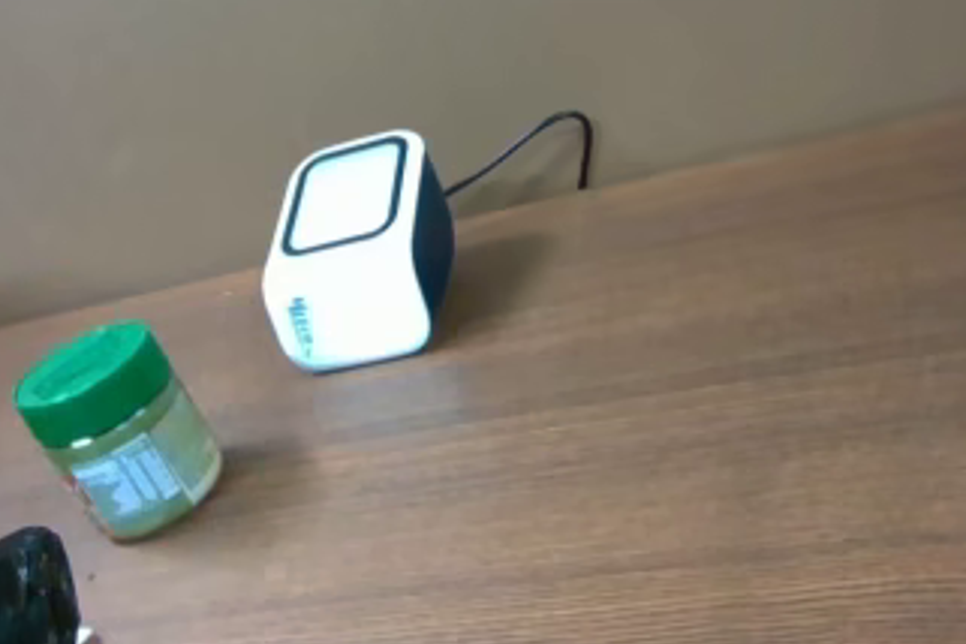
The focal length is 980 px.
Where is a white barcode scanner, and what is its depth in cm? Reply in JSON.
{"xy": [362, 236], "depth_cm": 52.3}
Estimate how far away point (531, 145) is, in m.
0.65
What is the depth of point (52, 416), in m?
0.42
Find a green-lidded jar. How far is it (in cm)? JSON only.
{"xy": [109, 413], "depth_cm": 42.8}
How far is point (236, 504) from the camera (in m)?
0.46
